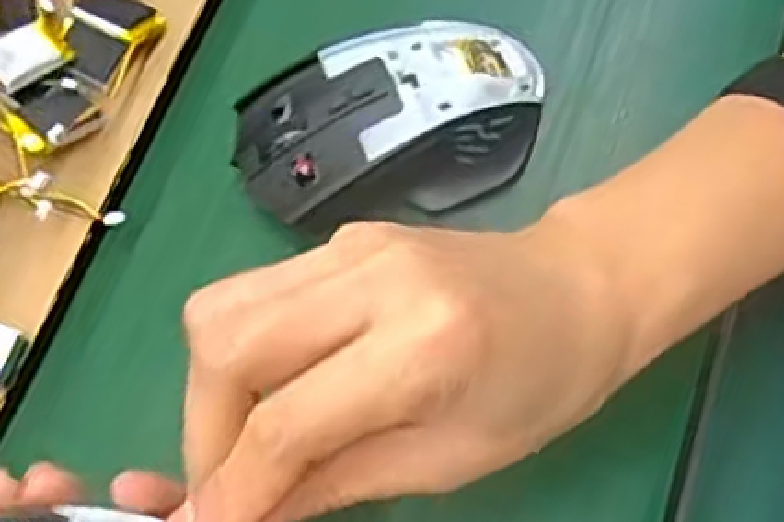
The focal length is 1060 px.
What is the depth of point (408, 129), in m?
0.371
